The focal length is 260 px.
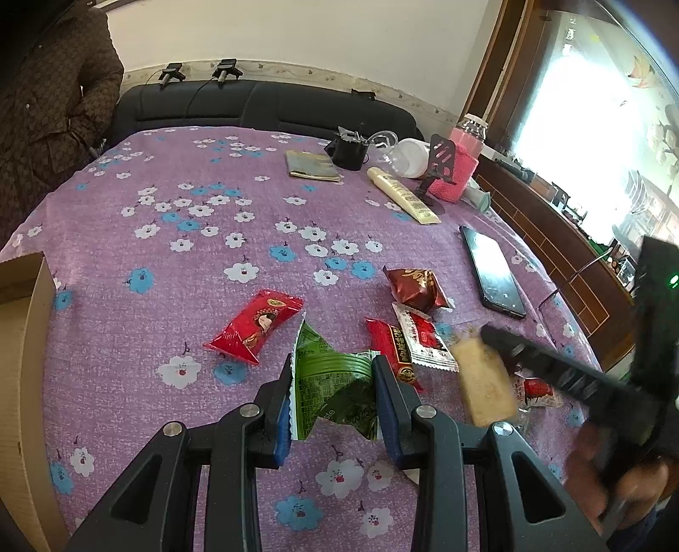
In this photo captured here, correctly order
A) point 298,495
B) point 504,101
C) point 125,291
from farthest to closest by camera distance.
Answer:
1. point 504,101
2. point 125,291
3. point 298,495

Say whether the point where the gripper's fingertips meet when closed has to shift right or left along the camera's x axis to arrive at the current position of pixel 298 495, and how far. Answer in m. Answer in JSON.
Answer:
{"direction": "left", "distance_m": 0.019}

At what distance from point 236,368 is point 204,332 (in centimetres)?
3.4

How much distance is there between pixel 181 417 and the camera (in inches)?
4.52

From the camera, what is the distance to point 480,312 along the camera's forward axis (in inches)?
9.79

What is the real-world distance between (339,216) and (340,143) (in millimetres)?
215

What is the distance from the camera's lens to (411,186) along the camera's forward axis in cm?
45.6

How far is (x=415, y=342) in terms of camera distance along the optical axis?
17.0cm

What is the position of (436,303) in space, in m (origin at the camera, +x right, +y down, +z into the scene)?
(0.086, 0.009, 0.211)

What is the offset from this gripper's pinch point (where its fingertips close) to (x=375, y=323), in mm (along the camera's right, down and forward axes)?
(29, -13, 55)

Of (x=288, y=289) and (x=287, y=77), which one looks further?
(x=287, y=77)

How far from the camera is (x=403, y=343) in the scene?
17.2cm

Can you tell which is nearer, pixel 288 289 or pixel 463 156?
pixel 288 289

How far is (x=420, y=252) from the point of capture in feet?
0.967

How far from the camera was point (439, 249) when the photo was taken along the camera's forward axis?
0.311 m

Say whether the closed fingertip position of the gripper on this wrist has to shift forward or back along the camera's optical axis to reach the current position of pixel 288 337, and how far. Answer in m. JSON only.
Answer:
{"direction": "forward", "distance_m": 0.042}

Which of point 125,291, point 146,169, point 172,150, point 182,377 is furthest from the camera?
point 172,150

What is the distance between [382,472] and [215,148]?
0.498 m

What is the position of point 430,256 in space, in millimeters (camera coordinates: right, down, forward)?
(113, -44, 295)

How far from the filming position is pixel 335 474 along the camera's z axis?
118 millimetres

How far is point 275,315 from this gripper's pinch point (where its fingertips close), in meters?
0.054

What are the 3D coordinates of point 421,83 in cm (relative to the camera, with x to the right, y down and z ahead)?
(56.5, -137.3, 122.9)

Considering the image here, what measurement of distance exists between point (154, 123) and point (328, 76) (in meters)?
1.019

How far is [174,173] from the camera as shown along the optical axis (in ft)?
0.938

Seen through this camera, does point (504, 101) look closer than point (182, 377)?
No

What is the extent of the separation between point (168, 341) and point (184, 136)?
0.476 metres

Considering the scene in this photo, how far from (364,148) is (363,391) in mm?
437
